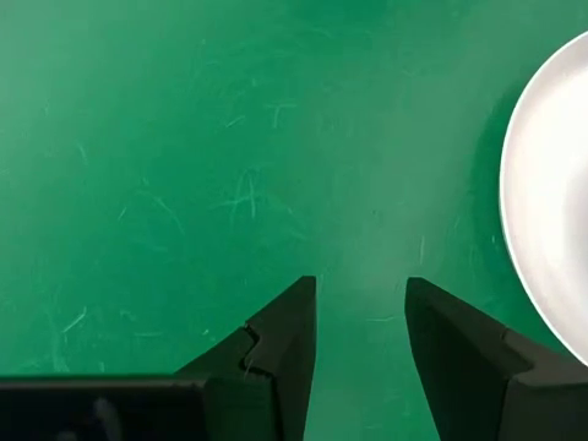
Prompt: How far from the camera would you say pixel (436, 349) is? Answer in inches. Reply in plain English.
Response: The camera is separated from pixel (436, 349) by 3.2 in.

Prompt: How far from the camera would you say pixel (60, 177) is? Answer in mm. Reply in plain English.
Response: The camera sees pixel (60, 177) at a depth of 272 mm.

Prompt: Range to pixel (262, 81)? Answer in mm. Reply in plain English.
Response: Pixel (262, 81) is at a depth of 281 mm.

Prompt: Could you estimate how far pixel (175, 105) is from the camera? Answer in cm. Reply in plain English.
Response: Pixel (175, 105) is at a depth of 27.9 cm.

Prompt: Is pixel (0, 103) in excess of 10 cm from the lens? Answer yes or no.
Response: Yes

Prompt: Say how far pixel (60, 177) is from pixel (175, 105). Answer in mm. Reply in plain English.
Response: The real-world distance between pixel (60, 177) and pixel (175, 105) is approximately 88 mm.

